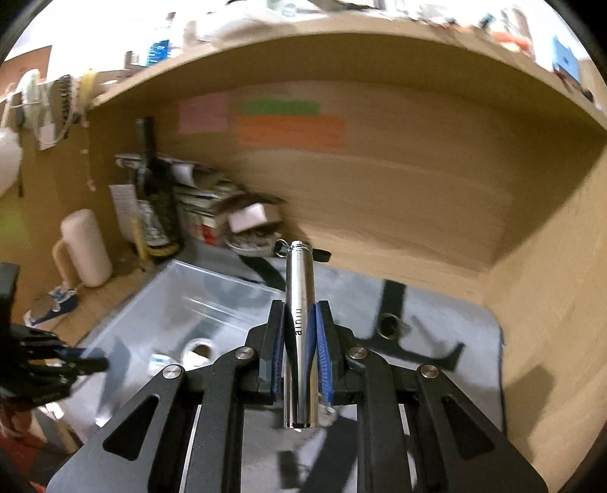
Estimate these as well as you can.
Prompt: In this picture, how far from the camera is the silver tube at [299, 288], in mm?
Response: About 118 mm

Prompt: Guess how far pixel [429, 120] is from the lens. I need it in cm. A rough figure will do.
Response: About 28 cm

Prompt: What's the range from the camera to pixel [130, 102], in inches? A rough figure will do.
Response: About 12 in

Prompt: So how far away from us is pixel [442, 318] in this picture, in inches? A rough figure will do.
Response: About 12 in

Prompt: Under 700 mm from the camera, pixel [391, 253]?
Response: Yes

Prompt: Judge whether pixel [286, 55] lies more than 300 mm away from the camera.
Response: No

